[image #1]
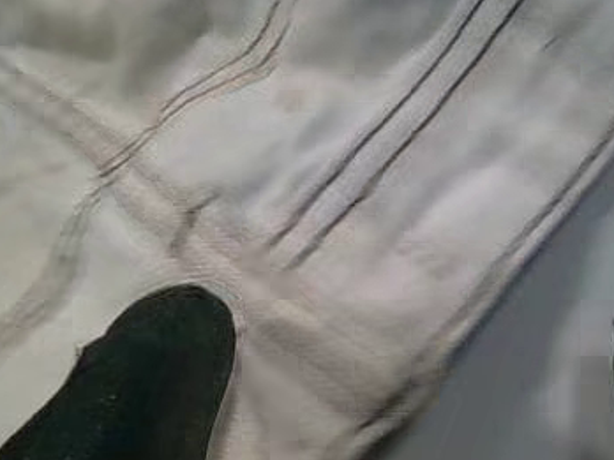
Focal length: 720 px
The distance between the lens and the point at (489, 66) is 12.0 cm.
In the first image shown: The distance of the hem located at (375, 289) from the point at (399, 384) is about 1.7 cm.
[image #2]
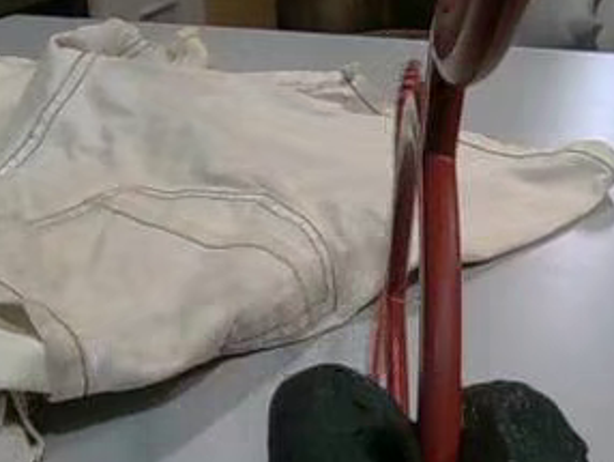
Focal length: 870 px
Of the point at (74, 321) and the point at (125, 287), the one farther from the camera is the point at (125, 287).
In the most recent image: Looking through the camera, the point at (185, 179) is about 41.8 cm away.
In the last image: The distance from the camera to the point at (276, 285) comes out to 32.9 cm.
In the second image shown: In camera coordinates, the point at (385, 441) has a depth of 7.7 cm.
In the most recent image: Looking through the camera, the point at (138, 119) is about 47.2 cm away.
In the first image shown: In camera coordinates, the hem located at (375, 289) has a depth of 11.9 cm.
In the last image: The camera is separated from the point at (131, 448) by 28.5 cm.
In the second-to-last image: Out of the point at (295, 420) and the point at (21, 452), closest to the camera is the point at (21, 452).
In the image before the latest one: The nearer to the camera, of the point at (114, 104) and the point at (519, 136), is the point at (519, 136).
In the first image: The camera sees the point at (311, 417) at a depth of 12.6 cm.
